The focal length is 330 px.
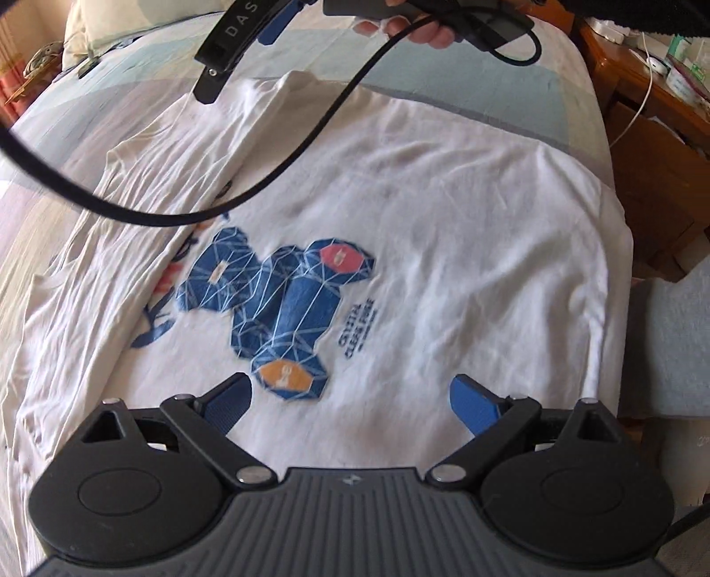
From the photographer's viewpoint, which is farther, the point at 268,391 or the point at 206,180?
the point at 206,180

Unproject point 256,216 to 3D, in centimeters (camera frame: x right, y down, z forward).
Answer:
(-6.7, -5.8, 22.1)

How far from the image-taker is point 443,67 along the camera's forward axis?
0.300 m

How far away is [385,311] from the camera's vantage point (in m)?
0.189

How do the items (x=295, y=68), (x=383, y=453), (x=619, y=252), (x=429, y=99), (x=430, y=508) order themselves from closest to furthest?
(x=430, y=508) → (x=383, y=453) → (x=619, y=252) → (x=429, y=99) → (x=295, y=68)

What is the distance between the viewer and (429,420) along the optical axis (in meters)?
0.161

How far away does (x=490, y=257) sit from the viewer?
19.8 centimetres

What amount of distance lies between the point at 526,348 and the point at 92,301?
0.999 ft

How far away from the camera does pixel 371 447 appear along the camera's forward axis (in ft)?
0.518

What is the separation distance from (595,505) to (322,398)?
0.146 m

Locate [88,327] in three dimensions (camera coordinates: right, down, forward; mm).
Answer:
(-199, 21, 192)

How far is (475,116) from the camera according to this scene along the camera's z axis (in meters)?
0.261

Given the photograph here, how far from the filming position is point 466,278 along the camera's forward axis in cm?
19.2

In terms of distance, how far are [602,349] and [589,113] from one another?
301 millimetres

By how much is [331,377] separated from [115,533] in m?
0.145

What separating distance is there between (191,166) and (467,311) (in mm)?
244

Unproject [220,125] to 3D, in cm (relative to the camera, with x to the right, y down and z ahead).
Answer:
(-12.1, -16.1, 25.8)

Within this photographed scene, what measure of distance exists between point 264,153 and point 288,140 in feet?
0.077

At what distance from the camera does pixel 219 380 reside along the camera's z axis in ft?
0.590

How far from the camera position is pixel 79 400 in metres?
0.163

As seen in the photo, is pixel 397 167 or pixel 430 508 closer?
pixel 430 508

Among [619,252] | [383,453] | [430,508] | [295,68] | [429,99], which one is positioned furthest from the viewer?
[295,68]

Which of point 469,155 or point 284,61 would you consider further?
point 284,61
